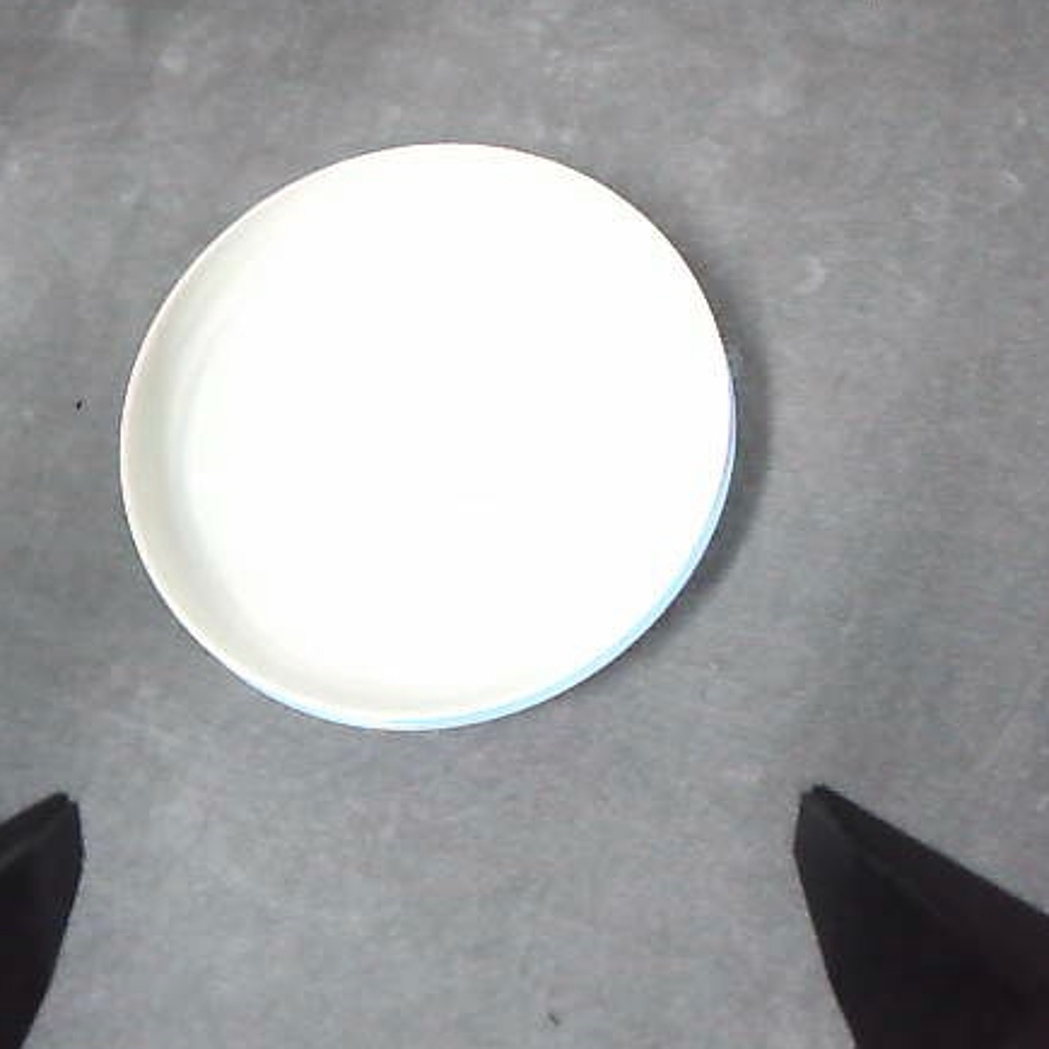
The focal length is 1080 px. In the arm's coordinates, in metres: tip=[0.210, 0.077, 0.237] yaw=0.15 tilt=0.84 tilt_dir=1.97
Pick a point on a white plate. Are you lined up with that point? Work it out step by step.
White plate: at (425, 428)
Going straight down, the gripper lands at: (638, 975)
Error right in the image ≈ -0.060 m
Error up in the image ≈ 0.180 m
Image right, in the arm's axes = (cos(yaw), sin(yaw)) = (cos(0.15), sin(0.15)) = (0.989, 0.149)
Image up, in the arm's axes = (-sin(yaw), cos(yaw)) = (-0.149, 0.989)
Move = error right × image right + error up × image up = -0.060 × (0.989, 0.149) + 0.180 × (-0.149, 0.989) = (-0.086, 0.169) m
Target = tip + move = (0.210, 0.077) + (-0.086, 0.169) = (0.124, 0.246) m
Distance to move = √((-0.086)² + 0.169²) = 0.190 m
Lined up (within 0.02 m)? 0.190 ≥ 0.02, so no
